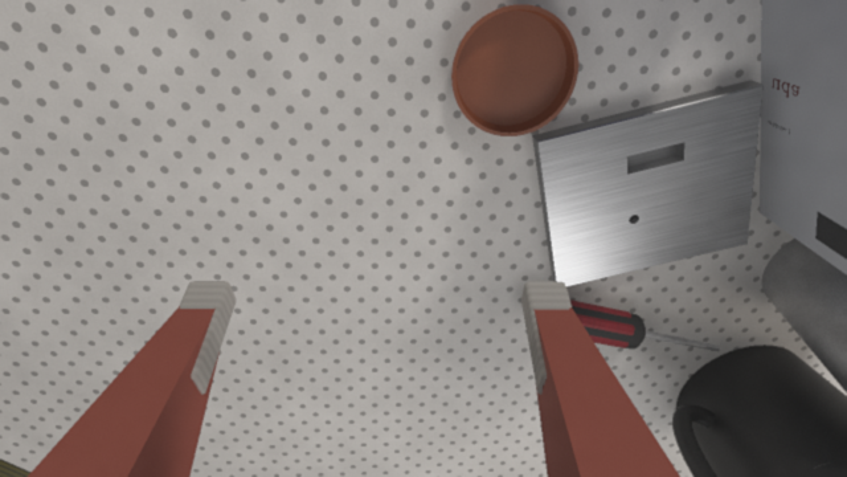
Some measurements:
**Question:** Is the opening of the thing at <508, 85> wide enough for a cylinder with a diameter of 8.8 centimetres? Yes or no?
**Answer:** no

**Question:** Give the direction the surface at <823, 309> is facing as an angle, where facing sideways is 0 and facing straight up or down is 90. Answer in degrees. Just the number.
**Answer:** 6

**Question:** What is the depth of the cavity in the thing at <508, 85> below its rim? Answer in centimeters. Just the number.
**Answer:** 0.7

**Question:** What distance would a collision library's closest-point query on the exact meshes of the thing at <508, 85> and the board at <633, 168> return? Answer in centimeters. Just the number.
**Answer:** 0.5

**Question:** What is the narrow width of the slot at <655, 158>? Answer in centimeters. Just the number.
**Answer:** 0.9

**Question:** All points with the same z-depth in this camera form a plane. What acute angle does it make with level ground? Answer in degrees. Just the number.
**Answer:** 30

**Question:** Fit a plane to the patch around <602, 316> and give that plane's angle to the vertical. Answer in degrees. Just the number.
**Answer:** 23

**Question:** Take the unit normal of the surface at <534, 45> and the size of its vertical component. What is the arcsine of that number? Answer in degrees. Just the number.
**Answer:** 90

